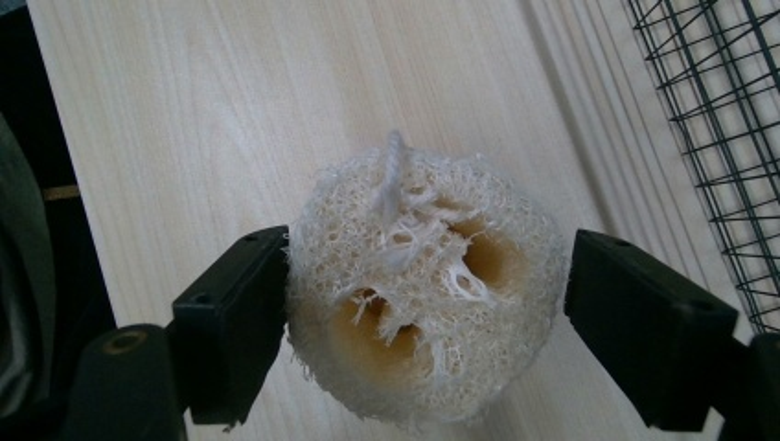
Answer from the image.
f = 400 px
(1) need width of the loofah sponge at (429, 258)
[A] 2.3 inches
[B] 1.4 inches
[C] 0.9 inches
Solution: [A]
